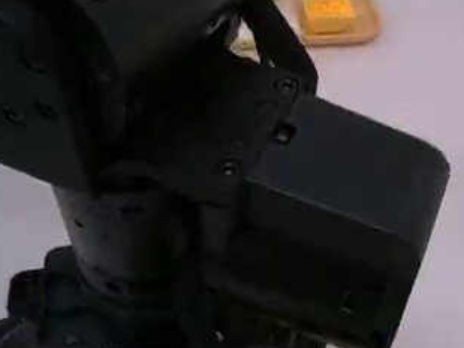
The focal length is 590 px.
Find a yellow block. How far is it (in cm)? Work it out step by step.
Pixel: (325, 15)
Endpoints: (301, 14), (355, 14)
Apparent size = 355 - 301 = 54 px
Real size: about 5.3 cm
Distance from the camera = focal length * real size / apparent size = 590 * 5.3 / 54 = 57.9 cm
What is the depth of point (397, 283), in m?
0.155
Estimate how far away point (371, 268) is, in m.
0.155
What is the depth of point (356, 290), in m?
0.162
